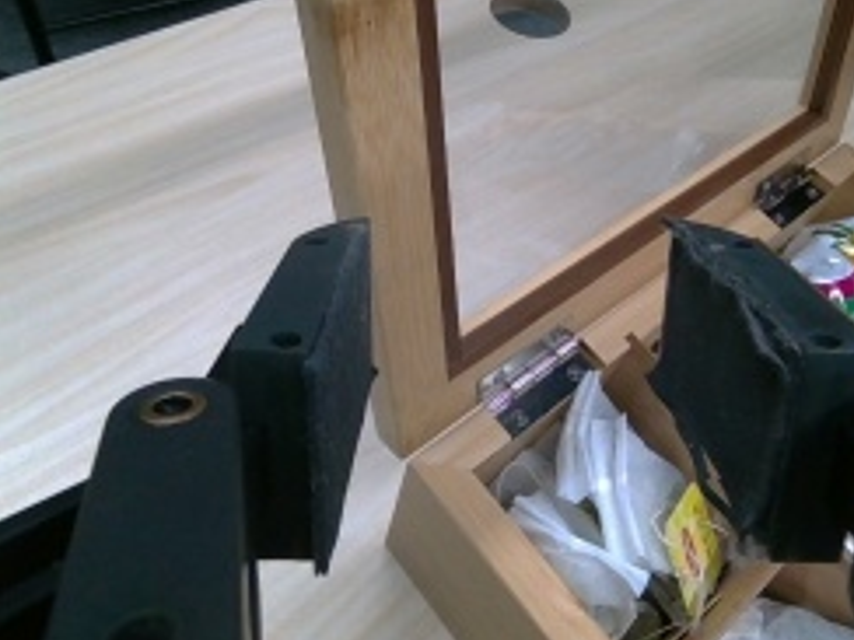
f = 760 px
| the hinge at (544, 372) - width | 1.8 centimeters. |
